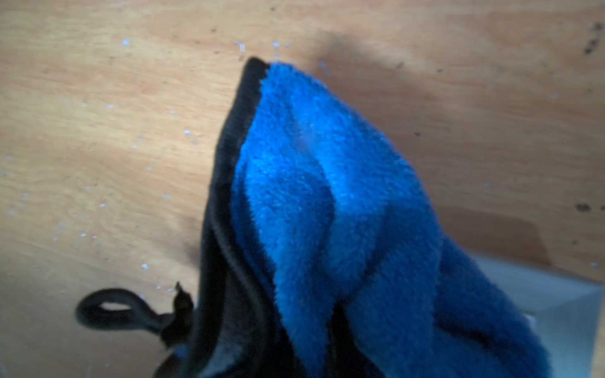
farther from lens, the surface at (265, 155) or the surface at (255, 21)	The surface at (255, 21).
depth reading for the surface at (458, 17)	0.101 m.
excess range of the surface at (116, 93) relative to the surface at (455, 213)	0.039 m.
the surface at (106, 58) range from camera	0.141 m.
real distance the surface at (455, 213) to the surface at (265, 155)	0.093 m.
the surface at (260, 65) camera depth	0.072 m.
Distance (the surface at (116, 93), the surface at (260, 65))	0.129 m.
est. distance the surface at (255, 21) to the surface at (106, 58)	0.107 m.
